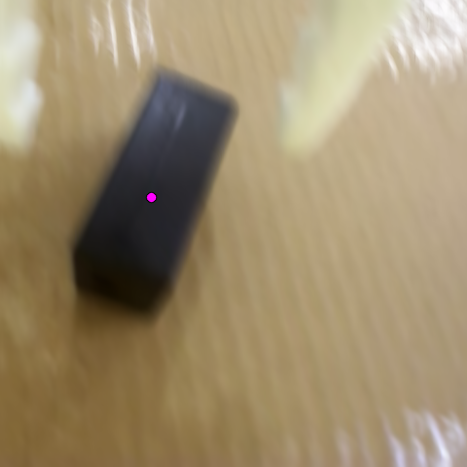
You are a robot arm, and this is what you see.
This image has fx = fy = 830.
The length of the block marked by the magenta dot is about 1.4 inches.
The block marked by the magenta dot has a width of 0.6 inches.
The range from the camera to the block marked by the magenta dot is 4.8 inches.
